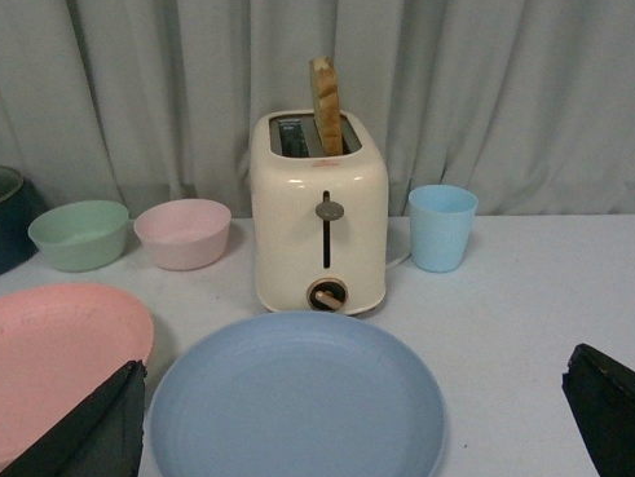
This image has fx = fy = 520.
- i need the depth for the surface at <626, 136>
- approx. 0.66 meters
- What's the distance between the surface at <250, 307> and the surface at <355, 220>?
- approx. 0.16 meters
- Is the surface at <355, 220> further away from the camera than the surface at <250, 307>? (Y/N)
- N
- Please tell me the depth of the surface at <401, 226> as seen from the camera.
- approx. 0.69 meters
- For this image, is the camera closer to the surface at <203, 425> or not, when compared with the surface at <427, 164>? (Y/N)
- Y
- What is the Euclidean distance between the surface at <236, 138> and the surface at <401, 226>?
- approx. 0.24 meters
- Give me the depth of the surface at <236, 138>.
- approx. 0.65 meters
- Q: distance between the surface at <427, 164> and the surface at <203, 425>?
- approx. 0.43 meters
